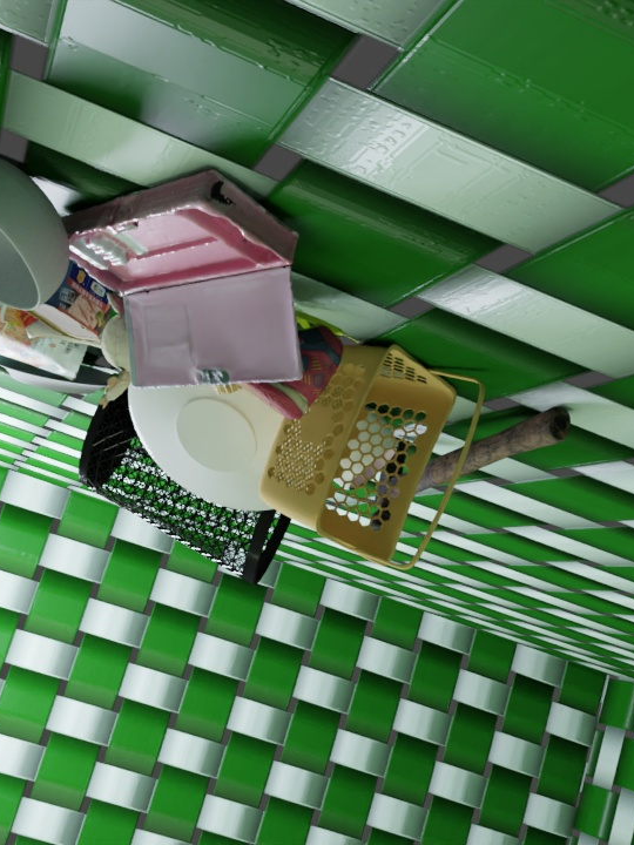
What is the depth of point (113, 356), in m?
0.976
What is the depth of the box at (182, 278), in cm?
84.3
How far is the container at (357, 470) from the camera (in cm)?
98.7
